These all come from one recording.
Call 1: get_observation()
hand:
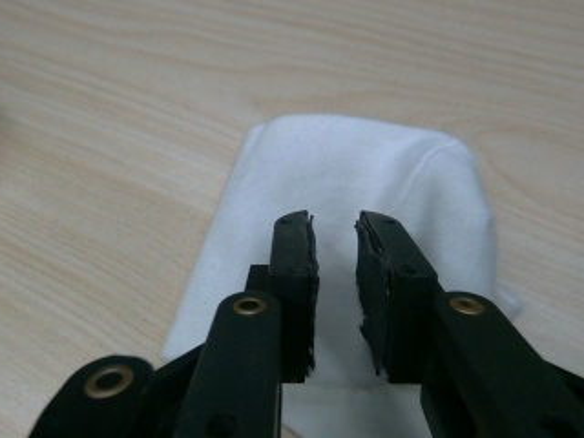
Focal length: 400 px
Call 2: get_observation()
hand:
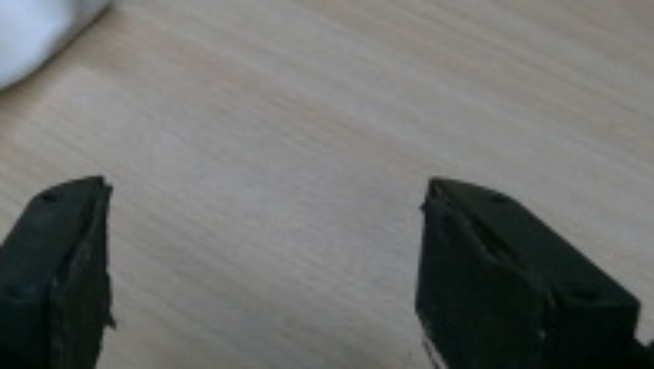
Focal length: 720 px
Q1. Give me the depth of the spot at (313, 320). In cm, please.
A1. 12.6 cm, roughly.

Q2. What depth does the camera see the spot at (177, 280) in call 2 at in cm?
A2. It's roughly 12.8 cm from the lens.

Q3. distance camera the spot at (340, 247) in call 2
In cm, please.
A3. Approximately 13.3 cm.

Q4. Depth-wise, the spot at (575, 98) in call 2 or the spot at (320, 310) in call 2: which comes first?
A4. It looks like the spot at (320, 310) in call 2 is nearer.

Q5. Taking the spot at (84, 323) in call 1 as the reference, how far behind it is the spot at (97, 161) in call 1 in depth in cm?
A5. By about 3.1 cm.

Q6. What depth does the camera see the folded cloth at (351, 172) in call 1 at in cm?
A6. It's 12.0 cm away.

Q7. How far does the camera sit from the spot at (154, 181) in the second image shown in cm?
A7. The spot at (154, 181) in the second image shown sits about 13.7 cm away.

